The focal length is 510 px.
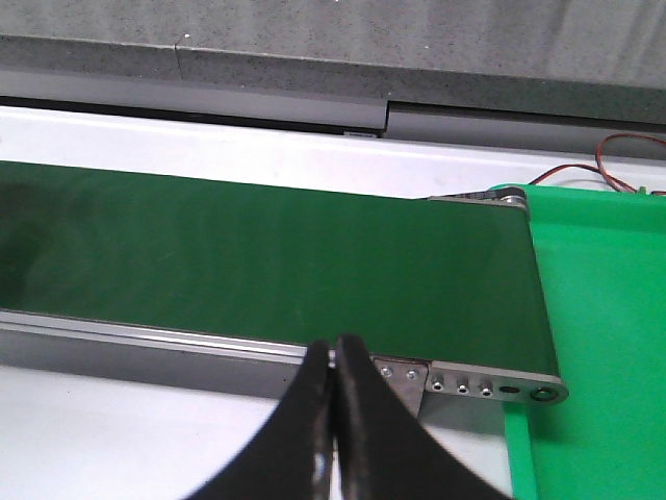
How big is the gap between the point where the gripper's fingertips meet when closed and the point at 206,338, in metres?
0.221

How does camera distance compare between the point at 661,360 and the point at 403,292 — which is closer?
the point at 403,292

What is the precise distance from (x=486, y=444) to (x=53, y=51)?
56.0 cm

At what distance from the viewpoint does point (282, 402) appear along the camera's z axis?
3.36 inches

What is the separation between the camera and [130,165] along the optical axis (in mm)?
550

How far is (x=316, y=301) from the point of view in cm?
33.9

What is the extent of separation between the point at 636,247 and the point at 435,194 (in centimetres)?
18.7

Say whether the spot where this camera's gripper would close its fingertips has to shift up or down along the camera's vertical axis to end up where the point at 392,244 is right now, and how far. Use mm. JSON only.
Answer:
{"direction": "up", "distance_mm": 27}

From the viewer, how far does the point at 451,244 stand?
37.7 centimetres

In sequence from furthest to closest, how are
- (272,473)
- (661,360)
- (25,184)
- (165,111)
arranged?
(165,111)
(25,184)
(661,360)
(272,473)

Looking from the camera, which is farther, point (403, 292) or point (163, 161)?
point (163, 161)

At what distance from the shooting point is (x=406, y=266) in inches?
14.25

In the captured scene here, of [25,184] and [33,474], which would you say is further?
[25,184]

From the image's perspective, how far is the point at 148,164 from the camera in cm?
55.2

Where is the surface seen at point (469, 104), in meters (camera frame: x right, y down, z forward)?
(0.145, -0.138, 0.534)

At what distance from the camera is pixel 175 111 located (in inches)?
23.81

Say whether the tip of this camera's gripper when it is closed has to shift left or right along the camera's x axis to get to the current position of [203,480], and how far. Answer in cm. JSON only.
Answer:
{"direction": "left", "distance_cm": 8.3}

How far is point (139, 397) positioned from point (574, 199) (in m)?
0.403

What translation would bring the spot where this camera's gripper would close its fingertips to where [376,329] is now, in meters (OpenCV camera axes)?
(0.026, 0.026, 0.207)

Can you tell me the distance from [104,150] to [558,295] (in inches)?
18.94

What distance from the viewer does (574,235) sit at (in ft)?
1.575

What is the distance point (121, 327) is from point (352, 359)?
265 mm

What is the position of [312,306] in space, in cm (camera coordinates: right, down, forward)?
(-1.1, 4.5, 33.6)

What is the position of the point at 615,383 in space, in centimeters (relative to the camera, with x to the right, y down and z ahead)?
(20.6, 10.5, 37.2)

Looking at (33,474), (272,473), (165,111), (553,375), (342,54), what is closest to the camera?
(272,473)

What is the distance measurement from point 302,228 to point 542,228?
24.3cm

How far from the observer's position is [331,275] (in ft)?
1.165
